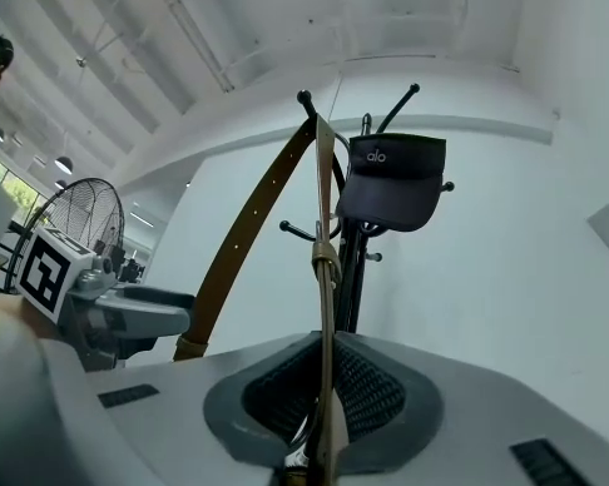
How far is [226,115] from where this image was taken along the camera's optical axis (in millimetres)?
1560

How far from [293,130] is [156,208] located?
12.856 feet

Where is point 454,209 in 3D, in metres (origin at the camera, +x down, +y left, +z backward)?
(-0.115, -0.525, -0.542)

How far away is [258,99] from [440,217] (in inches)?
68.86

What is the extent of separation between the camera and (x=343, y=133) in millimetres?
898

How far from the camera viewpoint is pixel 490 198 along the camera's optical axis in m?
0.494

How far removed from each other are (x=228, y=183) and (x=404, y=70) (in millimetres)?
1458

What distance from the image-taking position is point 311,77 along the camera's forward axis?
1.317 m

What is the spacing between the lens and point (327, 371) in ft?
0.300

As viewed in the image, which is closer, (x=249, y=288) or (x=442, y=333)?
(x=442, y=333)

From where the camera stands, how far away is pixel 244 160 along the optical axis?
1.123 metres

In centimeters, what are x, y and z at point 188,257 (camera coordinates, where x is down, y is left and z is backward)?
(8.0, 63.0, -96.3)

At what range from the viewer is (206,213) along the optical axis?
1054mm

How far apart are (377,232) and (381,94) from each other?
1.118m

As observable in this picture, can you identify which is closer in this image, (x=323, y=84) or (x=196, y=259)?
(x=196, y=259)

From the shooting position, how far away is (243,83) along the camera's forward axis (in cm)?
185.9

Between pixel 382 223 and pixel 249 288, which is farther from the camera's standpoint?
pixel 249 288
